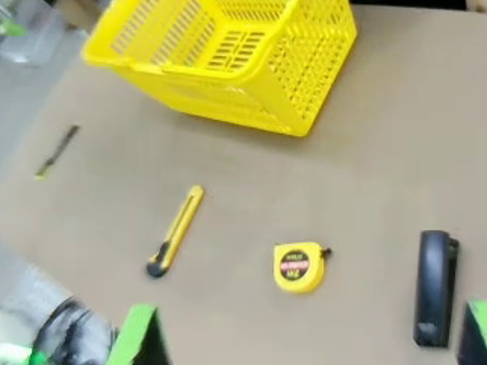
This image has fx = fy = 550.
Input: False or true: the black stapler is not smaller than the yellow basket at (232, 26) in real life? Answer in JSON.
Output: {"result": "false"}
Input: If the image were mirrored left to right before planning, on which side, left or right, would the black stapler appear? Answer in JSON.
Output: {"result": "left"}
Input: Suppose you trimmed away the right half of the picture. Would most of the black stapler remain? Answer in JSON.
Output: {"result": "no"}
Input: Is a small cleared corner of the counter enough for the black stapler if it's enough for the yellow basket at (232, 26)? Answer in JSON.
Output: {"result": "yes"}
